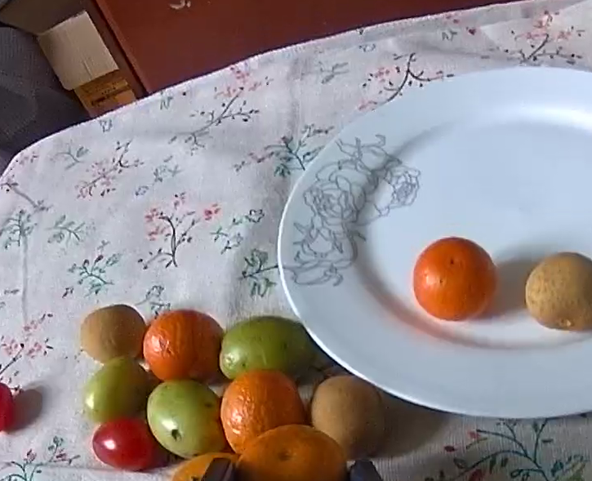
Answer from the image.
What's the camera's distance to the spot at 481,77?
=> 0.305 m, roughly.
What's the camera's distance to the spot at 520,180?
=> 0.258 m, roughly.
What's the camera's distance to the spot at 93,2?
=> 0.403 m, roughly.
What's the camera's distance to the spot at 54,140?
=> 0.455 m, roughly.
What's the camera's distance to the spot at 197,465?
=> 0.190 m, roughly.
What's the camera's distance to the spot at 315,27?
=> 0.398 m, roughly.
